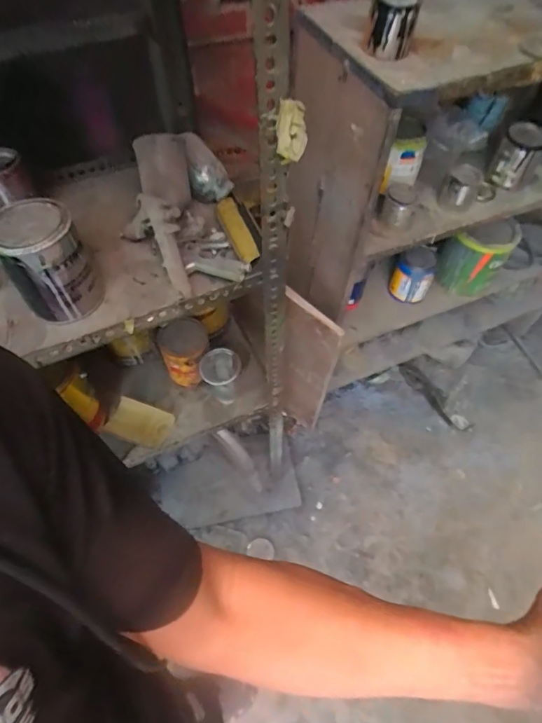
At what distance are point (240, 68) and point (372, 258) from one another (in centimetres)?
42.6

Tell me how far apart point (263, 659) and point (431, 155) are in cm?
94.7

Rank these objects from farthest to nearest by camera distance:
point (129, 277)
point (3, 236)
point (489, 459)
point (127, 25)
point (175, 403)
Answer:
1. point (489, 459)
2. point (175, 403)
3. point (127, 25)
4. point (129, 277)
5. point (3, 236)

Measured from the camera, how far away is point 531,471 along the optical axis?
4.608ft

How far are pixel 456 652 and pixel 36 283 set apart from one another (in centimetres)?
59.0

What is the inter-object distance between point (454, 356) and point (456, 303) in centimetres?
35.5

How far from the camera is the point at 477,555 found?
1258 mm

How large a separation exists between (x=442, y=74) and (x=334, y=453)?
3.508 feet

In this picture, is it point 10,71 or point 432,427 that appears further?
point 432,427

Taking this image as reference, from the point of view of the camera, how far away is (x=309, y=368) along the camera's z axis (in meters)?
1.147

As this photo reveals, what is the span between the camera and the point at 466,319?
1.388m

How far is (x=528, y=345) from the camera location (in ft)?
5.391

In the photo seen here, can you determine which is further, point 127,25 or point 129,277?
point 127,25

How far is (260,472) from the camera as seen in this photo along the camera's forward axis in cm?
135.3

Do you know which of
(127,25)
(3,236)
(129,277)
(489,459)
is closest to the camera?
(3,236)

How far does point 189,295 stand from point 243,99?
477 millimetres

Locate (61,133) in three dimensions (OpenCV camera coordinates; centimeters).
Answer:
(-39.2, -42.8, 82.7)

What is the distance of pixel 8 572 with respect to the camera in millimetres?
199

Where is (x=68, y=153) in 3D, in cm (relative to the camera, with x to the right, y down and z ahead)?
(-39.4, -40.6, 85.9)

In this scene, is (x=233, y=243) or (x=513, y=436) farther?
(x=513, y=436)

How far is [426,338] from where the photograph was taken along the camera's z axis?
1397mm

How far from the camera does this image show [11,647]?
0.196 metres

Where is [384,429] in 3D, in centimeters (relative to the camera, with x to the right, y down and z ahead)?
(38.3, 23.0, 148.2)
